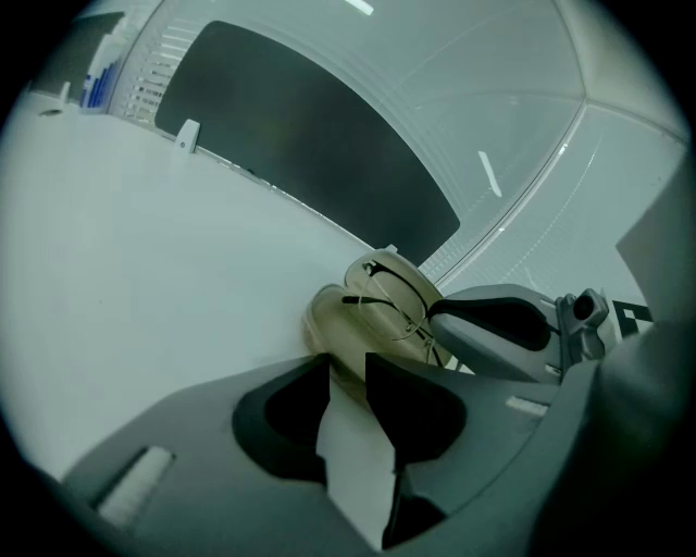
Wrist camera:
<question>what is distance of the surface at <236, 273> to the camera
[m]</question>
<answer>Maybe 0.135 m.</answer>
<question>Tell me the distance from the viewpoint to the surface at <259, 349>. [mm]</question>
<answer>108 mm.</answer>
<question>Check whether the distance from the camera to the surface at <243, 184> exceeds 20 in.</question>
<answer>No.</answer>
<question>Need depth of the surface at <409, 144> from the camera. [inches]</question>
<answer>Approximately 11.8 in.</answer>
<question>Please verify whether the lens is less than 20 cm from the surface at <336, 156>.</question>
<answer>No.</answer>
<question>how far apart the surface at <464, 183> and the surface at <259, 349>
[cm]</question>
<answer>About 60.0 cm apart.</answer>
